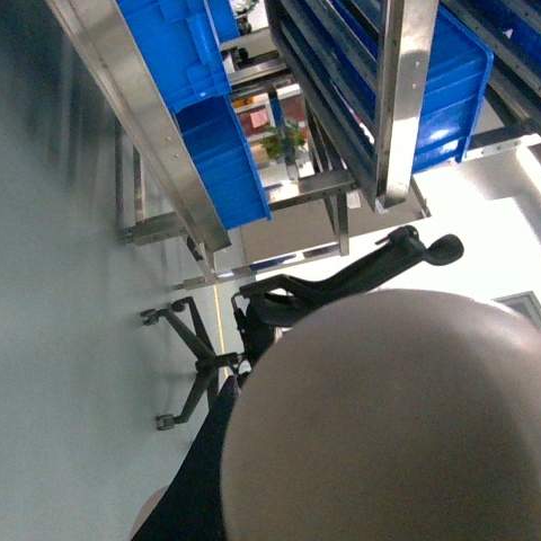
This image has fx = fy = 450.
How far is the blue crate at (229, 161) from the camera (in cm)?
120.8
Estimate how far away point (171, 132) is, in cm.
105.2
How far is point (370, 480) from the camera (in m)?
0.068
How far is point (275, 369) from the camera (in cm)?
8.6
